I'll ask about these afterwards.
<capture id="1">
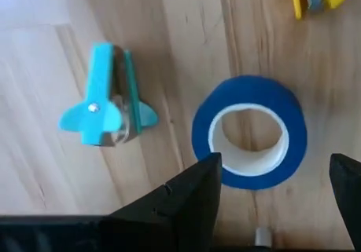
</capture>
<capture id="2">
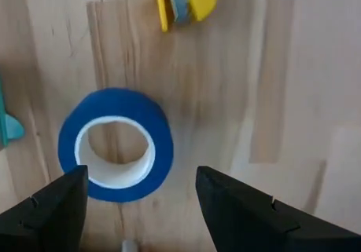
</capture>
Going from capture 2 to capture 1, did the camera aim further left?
yes
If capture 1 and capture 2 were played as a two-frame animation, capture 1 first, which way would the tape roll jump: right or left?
left
